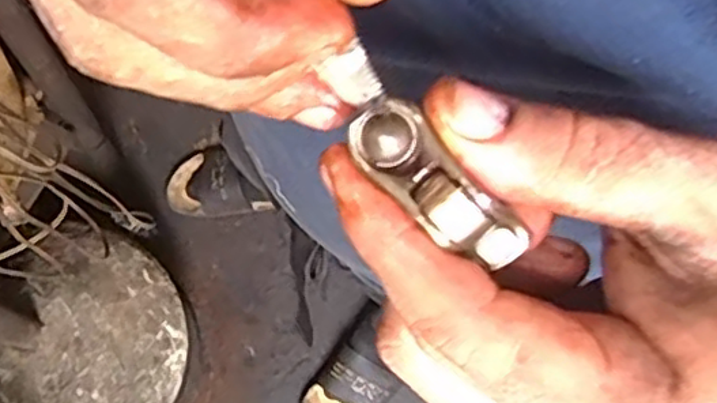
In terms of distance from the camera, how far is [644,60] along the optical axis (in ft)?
0.778

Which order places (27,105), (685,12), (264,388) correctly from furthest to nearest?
(264,388) → (27,105) → (685,12)

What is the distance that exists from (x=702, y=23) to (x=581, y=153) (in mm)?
96

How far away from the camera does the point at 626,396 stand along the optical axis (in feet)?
0.485

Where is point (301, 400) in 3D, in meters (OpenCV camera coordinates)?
(-0.097, 0.339, 1.302)

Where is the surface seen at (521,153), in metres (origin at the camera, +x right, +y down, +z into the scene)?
(0.031, -0.009, 0.157)

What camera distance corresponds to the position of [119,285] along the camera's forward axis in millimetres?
1087

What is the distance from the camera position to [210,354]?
130.9 cm

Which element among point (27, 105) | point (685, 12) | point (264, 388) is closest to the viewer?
point (685, 12)

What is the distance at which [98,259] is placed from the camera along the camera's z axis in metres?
1.091

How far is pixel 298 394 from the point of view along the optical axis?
131.6 cm

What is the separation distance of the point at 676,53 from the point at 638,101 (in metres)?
0.019

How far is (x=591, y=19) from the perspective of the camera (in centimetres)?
23.8

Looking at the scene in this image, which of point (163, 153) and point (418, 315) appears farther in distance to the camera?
point (163, 153)

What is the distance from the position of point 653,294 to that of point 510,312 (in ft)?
0.093

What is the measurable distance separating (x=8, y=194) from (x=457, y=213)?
0.633 m

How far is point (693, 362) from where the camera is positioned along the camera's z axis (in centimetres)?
15.2

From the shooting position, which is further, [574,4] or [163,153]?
[163,153]

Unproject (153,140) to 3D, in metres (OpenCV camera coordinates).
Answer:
(-0.380, -0.113, 1.415)

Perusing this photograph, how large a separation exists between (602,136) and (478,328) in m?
0.044

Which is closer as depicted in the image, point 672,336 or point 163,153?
point 672,336

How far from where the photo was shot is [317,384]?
51.23 inches

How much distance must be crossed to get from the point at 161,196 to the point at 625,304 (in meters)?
1.287
